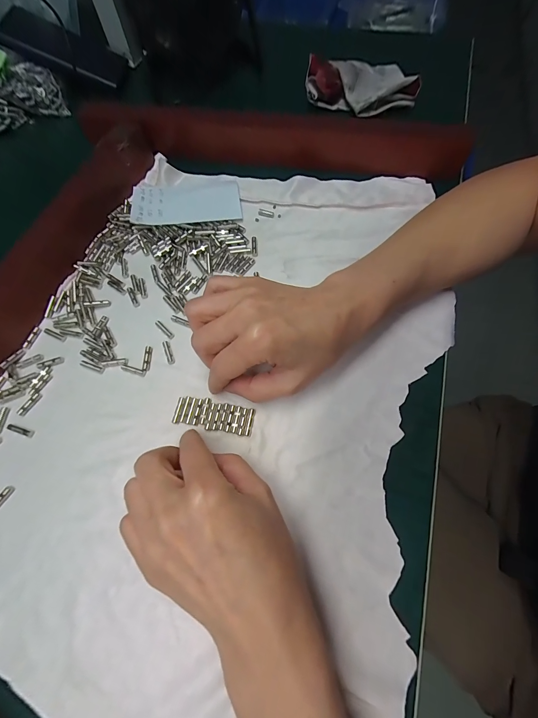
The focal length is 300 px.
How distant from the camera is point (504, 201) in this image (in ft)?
0.736

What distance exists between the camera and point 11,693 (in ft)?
0.571

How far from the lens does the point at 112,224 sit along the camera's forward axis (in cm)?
29.6

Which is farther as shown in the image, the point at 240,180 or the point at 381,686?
the point at 240,180

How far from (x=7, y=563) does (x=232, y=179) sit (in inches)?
14.65

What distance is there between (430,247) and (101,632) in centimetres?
32.8

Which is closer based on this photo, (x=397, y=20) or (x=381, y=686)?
(x=381, y=686)

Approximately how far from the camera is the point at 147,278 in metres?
0.277

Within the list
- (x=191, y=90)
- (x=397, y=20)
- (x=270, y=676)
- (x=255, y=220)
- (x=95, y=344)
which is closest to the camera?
(x=270, y=676)

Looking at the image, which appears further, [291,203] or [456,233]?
[291,203]

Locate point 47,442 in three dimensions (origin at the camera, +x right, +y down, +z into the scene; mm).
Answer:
(-168, 63, 228)

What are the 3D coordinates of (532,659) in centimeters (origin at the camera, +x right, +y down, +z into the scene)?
(21.7, 24.8, 24.8)

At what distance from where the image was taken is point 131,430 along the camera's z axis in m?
0.229

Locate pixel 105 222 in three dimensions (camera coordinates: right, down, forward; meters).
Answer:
(-0.161, -0.134, 0.296)

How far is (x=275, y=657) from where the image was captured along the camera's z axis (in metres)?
0.132

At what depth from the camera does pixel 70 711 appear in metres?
0.170

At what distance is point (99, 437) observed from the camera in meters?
0.228

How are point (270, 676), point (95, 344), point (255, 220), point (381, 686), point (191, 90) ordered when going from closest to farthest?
point (270, 676) → point (381, 686) → point (95, 344) → point (255, 220) → point (191, 90)

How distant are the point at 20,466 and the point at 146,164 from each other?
12.24 inches

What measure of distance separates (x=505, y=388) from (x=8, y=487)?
2.372 ft

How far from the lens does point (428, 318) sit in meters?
0.249

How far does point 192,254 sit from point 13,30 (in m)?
0.391

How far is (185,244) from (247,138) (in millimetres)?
131
